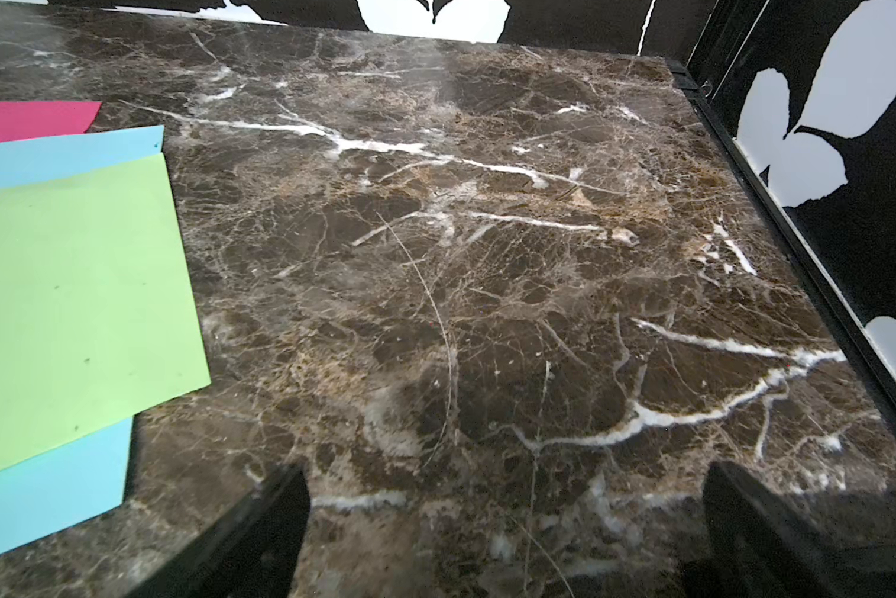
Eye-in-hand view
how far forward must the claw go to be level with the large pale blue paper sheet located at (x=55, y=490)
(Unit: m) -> roughly 0.027 metres
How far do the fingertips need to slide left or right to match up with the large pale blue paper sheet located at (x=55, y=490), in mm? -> left by 159 millimetres
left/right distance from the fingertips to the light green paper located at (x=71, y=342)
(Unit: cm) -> left by 18.4 centimetres
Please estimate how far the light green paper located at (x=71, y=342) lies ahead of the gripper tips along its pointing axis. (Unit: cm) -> roughly 7.1 centimetres
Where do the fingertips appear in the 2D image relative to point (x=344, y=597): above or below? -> above
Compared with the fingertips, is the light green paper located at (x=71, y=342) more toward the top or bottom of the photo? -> top
